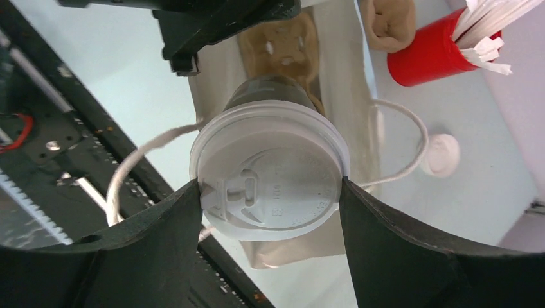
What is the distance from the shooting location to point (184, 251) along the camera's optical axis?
0.110 metres

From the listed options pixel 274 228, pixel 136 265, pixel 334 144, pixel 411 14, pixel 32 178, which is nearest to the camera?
pixel 136 265

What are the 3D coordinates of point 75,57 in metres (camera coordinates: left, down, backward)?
(0.290, -0.141, -0.398)

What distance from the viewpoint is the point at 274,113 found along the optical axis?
0.432 feet

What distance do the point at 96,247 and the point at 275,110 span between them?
0.090m

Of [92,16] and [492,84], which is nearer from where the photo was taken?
[92,16]

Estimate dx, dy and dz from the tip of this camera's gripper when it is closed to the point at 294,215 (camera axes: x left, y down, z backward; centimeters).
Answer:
(-1.2, 1.8, -0.8)

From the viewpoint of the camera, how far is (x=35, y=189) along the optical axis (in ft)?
1.257

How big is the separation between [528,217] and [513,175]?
0.530ft

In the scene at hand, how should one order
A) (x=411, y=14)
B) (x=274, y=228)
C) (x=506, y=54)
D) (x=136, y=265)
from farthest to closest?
(x=506, y=54) → (x=411, y=14) → (x=274, y=228) → (x=136, y=265)

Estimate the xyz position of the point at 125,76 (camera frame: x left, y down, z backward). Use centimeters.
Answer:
(22.8, -11.8, -41.9)

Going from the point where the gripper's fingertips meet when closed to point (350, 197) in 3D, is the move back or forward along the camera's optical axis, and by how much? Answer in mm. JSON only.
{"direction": "back", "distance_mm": 24}

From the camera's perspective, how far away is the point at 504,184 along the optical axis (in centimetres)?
69.7

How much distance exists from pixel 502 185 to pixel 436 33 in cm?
47.7

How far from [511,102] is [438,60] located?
333 millimetres

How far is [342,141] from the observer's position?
0.473 feet

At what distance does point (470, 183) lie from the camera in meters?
0.659

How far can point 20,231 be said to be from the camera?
0.380 m

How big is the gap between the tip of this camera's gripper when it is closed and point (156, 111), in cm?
35.1

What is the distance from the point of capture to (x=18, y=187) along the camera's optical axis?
0.378 metres

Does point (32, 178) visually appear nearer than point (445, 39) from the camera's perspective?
Yes

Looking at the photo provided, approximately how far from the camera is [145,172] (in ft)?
1.420

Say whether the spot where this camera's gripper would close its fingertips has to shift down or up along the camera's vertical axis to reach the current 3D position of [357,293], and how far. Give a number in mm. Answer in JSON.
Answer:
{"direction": "down", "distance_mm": 42}

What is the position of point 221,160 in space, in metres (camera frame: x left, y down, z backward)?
(0.026, 0.003, -0.133)

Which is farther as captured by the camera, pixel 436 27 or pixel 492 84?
pixel 492 84

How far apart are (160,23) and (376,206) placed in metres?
0.120
